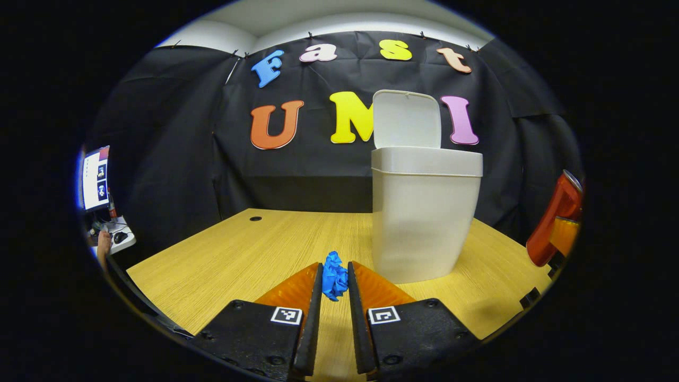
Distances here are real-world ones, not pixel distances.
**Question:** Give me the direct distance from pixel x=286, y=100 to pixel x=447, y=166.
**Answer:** The distance is about 82.0 centimeters.

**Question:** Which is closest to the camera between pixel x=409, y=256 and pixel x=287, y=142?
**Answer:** Pixel x=409, y=256 is the nearer one.

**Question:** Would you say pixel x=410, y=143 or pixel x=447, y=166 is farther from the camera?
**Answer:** The more distant is pixel x=410, y=143.

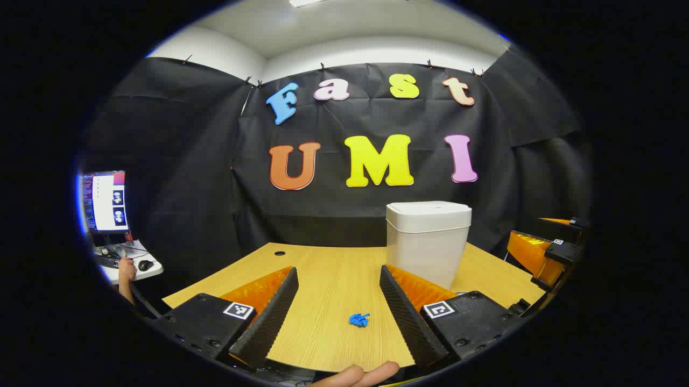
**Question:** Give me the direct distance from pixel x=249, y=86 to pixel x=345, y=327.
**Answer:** The distance is about 156.4 centimeters.

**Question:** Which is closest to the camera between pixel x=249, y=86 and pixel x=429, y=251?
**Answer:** Pixel x=429, y=251 is the nearer one.

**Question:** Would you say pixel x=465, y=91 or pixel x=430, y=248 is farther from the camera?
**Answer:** The more distant is pixel x=465, y=91.

